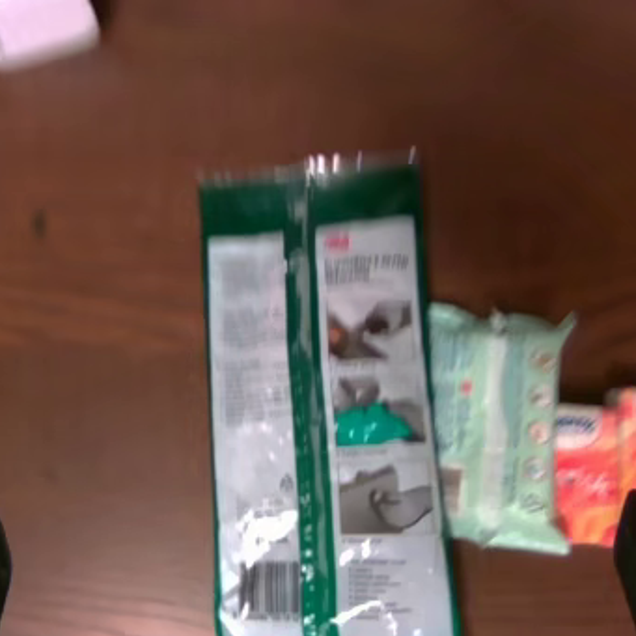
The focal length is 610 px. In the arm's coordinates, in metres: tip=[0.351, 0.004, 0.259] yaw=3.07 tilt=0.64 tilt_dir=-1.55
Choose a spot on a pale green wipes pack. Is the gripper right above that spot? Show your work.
Pale green wipes pack: at (497, 355)
Spot straight below the gripper: (329, 490)
Offset right in the picture ≈ 0.092 m
Offset up in the picture ≈ 0.073 m
Picture right, in the arm's axes = (cos(yaw), sin(yaw)) = (cos(3.07), sin(3.07)) = (-0.997, 0.072)
Picture up, in the arm's axes = (-sin(yaw), cos(yaw)) = (-0.072, -0.997)
Move = offset right × picture right + offset up × picture up = 0.092 × (-0.997, 0.072) + 0.073 × (-0.072, -0.997) = (-0.097, -0.066) m
Goal = tip + move = (0.351, 0.004) + (-0.097, -0.066) = (0.254, -0.062) m
Distance to move = √((-0.097)² + (-0.066)²) = 0.117 m
Lined up (within 0.02 m)? 0.117 ≥ 0.02, so no
